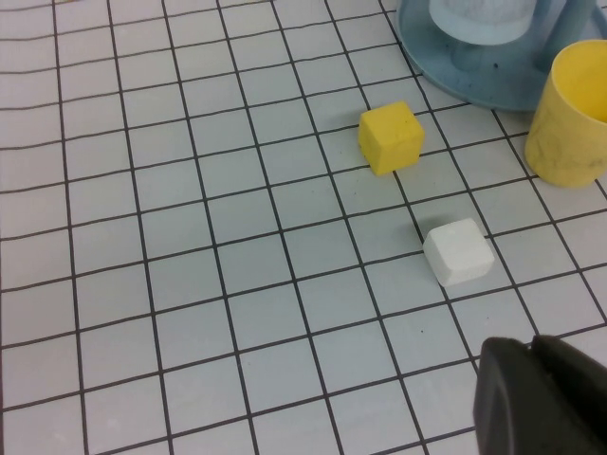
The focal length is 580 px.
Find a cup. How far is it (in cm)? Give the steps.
Pixel: (565, 147)
Edge pixels: (565, 47), (565, 186)
Apparent span = 186 - 47 = 139 px
Physical span ≈ 10.7 cm
Depth = focal length × physical span / apparent span = 580 × 10.7 / 139 = 44.6 cm
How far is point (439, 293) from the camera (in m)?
0.422
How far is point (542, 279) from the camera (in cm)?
42.9
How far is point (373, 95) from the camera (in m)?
0.523
